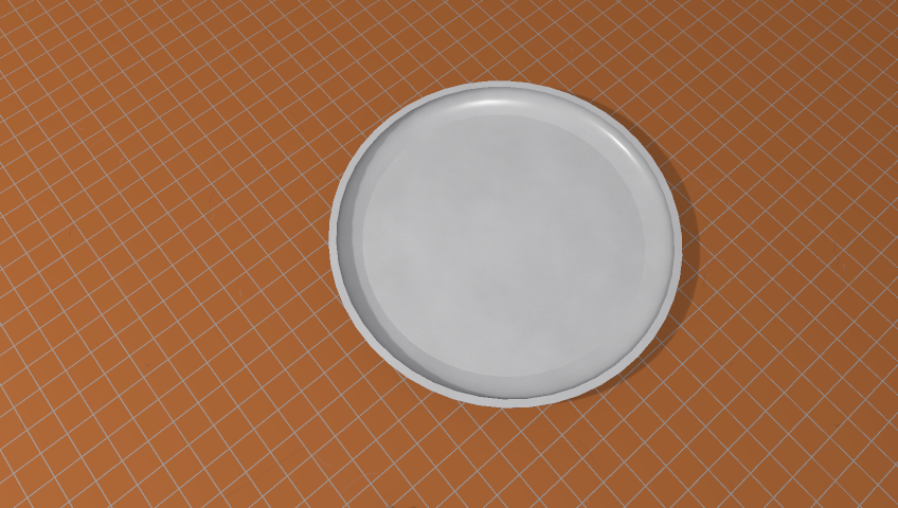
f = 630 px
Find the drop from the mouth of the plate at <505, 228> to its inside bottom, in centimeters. 1.1 cm
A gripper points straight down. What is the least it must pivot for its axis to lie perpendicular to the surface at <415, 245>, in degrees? 0°
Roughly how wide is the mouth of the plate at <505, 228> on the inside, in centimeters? 19.3 cm
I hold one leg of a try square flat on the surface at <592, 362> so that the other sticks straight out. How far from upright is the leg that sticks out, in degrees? 23°
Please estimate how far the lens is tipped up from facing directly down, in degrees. 21°
